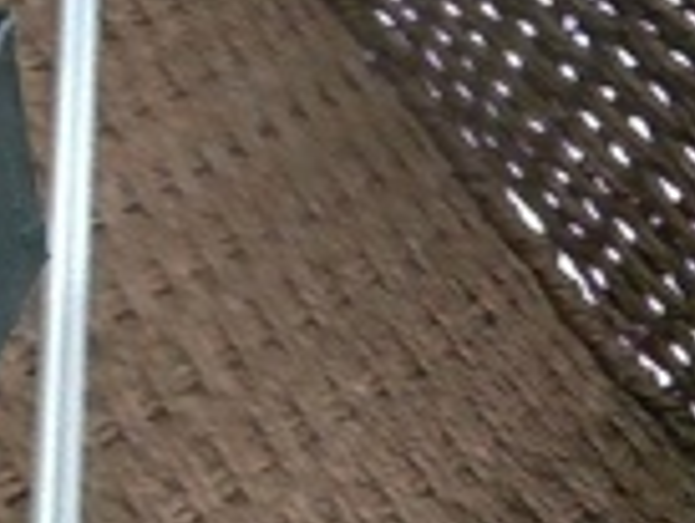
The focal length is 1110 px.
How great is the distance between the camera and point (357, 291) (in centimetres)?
28.6

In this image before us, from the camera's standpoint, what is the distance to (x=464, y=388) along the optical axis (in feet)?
0.91

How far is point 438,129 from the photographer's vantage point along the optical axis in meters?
0.31

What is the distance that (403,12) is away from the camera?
307mm

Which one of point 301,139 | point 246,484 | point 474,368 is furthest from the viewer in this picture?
point 301,139

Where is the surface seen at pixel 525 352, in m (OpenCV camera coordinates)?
(0.046, 0.023, 0.286)

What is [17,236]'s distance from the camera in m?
0.11

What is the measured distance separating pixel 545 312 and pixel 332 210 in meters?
0.06

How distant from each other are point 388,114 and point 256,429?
103 mm

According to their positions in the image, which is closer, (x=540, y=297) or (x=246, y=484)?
(x=246, y=484)

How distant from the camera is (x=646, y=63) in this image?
237 millimetres

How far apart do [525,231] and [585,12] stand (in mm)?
73

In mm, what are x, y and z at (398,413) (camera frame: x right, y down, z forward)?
(12, 37, 272)

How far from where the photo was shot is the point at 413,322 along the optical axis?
28.5cm

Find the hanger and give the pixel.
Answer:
(63, 342)

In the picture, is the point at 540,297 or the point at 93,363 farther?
the point at 540,297

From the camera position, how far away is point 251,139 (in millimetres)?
303
